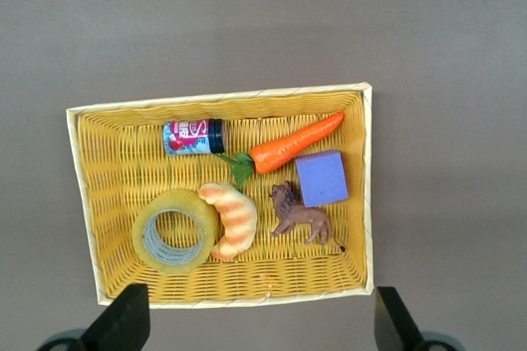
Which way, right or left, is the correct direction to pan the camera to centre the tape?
Left
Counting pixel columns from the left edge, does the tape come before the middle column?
Yes
